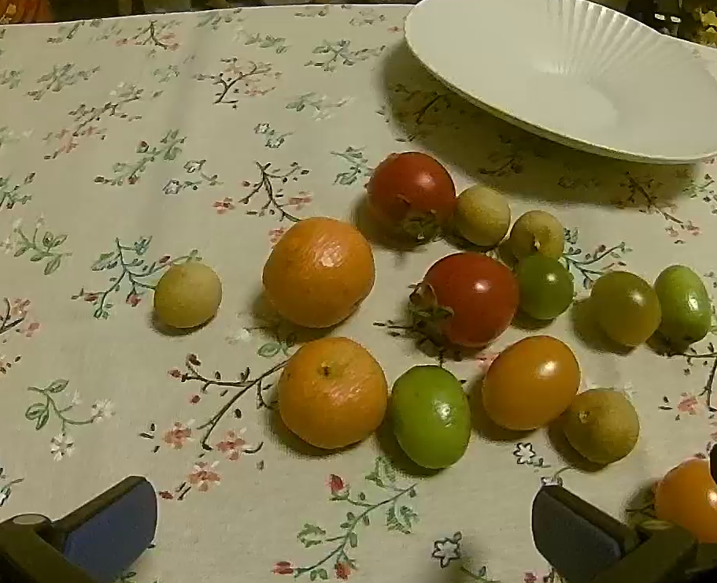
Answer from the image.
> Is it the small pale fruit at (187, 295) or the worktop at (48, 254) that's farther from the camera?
worktop
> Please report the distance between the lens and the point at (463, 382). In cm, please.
21.9
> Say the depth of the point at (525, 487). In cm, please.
19.1
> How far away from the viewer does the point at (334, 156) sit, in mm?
300
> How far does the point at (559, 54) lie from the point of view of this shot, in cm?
37.3
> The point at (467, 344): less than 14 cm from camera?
no
